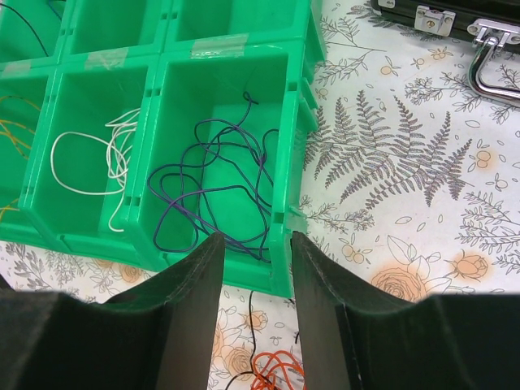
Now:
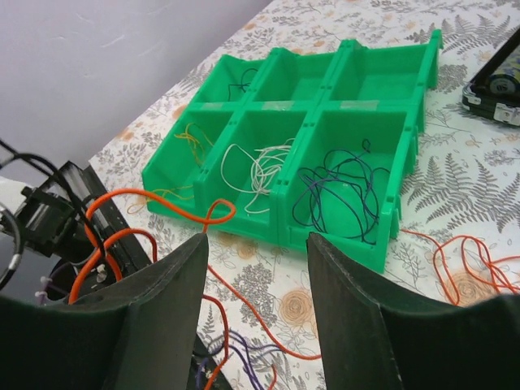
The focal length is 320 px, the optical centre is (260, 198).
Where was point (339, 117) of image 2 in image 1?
[196, 69]
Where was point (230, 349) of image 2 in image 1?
out of view
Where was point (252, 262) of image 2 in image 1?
hidden
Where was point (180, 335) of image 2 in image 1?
on the gripper
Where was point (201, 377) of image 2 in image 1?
out of view
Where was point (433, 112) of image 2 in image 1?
[335, 23]
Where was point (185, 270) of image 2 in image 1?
on the gripper
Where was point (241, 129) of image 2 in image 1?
[68, 105]
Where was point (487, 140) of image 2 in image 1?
[407, 64]
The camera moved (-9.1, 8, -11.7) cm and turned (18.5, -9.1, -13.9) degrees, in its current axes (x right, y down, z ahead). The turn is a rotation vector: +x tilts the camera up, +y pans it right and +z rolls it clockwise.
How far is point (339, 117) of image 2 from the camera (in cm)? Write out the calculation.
Same point in image 1: (196, 69)
Lens distortion: small
Without the rotation = (196, 69) rotated by (-18.5, 9.1, 13.9) degrees = (268, 174)
Disparity in x = 268 − 339 = -71 px
Pixels from centre = 268 − 260 = 8 px
Depth = (focal length × move right − pixels from centre × move ahead) / disparity = (320 × (-9.1) − 8 × (-11.7)) / (-71) = (-2912 − (-93.6)) / (-71) = -2818.4 / (-71) = 39.7 cm
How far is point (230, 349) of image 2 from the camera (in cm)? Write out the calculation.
Same point in image 1: out of view, so can't triangulate
Estimated depth ≈ 36.3 cm
